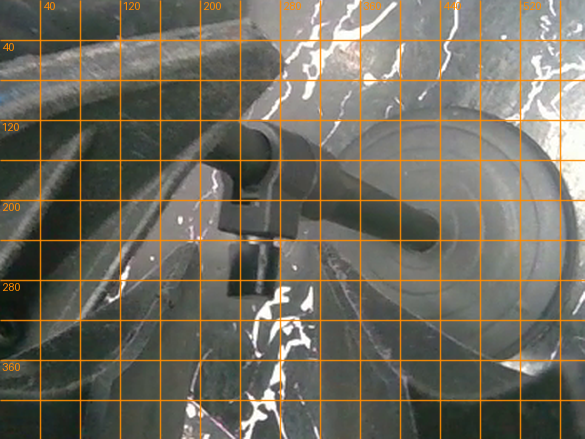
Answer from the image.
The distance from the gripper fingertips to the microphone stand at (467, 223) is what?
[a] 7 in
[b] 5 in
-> b
